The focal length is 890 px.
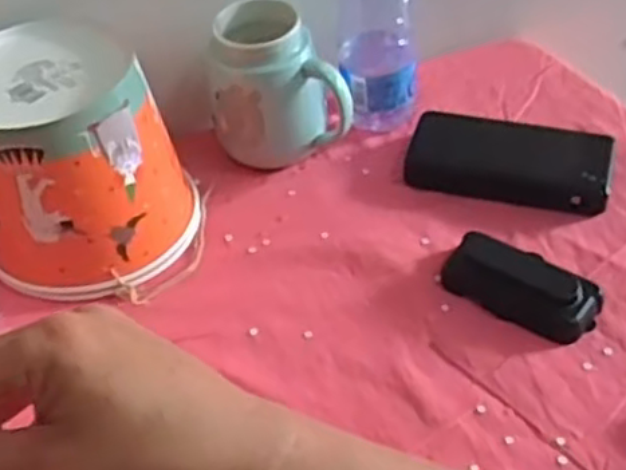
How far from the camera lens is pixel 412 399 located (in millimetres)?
565

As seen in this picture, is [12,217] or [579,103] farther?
[579,103]

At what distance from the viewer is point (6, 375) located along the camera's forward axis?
1.119 feet

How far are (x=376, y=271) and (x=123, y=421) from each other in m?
0.336

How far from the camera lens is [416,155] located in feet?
2.319

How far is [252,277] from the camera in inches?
25.67

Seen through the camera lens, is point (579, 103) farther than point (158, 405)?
Yes

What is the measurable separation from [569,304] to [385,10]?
0.272 metres

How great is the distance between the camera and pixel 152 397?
0.339 meters

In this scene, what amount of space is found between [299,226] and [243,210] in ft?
0.159

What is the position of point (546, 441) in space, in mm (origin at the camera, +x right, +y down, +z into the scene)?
(145, 128, 541)

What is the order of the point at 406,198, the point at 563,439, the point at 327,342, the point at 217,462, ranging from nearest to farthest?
the point at 217,462, the point at 563,439, the point at 327,342, the point at 406,198

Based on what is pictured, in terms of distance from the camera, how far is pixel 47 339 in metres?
0.340

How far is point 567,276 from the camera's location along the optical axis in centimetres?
61.1

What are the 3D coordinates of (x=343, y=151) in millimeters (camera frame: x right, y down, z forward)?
(26, -69, 748)

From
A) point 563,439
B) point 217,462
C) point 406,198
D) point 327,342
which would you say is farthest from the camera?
point 406,198

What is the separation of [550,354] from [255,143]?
28.4 centimetres

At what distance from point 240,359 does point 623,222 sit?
30.1 centimetres

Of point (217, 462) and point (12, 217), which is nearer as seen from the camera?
point (217, 462)

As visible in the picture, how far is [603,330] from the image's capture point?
595mm

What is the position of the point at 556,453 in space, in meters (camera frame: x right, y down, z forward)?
(0.149, 0.134, 0.532)

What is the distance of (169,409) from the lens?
0.339 metres

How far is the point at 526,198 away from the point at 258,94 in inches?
8.70
